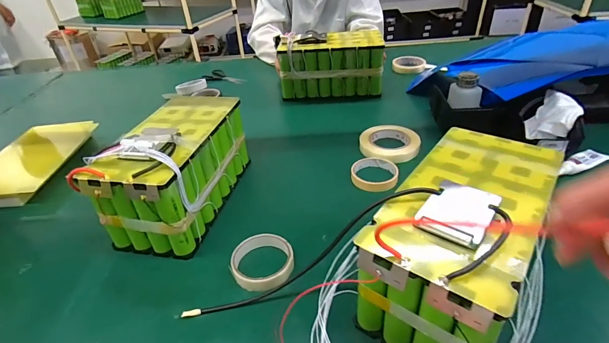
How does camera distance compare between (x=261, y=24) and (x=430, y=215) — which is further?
(x=261, y=24)

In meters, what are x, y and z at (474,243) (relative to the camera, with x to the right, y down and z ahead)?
(0.151, 0.064, 0.304)

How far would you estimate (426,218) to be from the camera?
332 millimetres

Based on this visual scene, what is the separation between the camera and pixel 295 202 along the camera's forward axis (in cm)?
59.6

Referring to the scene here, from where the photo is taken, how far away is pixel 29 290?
1.625 feet

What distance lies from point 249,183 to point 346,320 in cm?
32.6

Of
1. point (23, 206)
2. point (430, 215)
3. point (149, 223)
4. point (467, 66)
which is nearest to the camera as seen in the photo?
point (430, 215)

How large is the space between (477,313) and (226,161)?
1.470 feet

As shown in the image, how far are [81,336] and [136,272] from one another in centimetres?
9.8

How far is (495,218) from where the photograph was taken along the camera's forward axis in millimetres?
332

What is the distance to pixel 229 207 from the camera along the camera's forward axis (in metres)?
0.604

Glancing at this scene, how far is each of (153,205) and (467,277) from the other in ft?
1.269

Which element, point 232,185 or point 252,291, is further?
point 232,185

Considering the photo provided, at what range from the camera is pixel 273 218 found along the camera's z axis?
1.885 feet

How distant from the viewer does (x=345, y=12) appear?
1.180 meters

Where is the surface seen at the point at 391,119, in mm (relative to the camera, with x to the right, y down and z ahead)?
(238, -142, 929)

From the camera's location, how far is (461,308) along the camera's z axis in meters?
0.279

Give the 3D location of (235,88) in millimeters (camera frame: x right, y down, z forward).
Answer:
(-220, -264, 1088)

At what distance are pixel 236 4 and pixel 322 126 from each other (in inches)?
68.74

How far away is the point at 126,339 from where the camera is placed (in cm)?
41.4

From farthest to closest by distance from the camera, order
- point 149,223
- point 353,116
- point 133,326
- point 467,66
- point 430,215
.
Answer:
point 353,116
point 467,66
point 149,223
point 133,326
point 430,215

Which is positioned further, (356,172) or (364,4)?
(364,4)

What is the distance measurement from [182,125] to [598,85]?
0.833 metres
